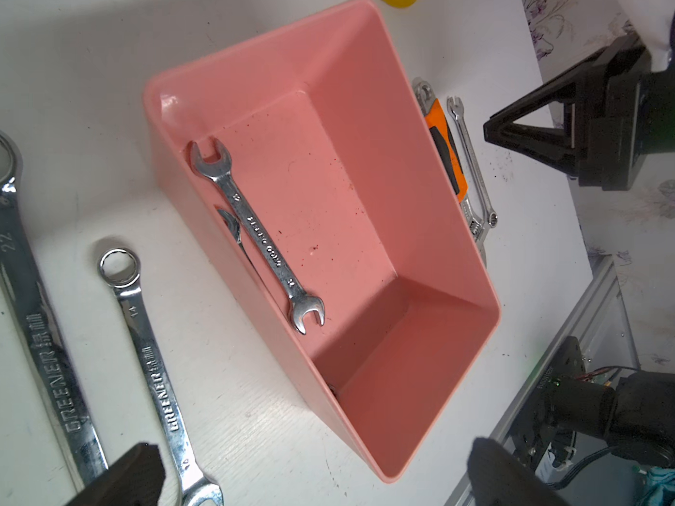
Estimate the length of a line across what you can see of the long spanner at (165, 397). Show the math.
True size ≈ 16.1 cm
Edge pixels: (117, 248), (200, 505)
Size in the image = √((200 - 117)² + (505 - 248)²) = 270 px
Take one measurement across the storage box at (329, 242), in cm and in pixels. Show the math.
True size ≈ 23.2 cm
Edge pixels: (246, 41), (415, 450)
Size in the image = √((415 - 246)² + (450 - 41)²) = 443 px
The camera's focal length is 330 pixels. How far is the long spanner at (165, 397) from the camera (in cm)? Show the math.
Depth = focal length × true size / size in the image = 330 × 16.1 / 270 = 19.7 cm
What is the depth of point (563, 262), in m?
0.502
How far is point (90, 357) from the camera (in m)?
0.185
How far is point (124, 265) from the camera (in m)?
0.194
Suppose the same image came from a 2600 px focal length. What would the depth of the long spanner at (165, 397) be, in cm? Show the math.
Depth = focal length × true size / size in the image = 2600 × 16.1 / 270 = 155.0 cm
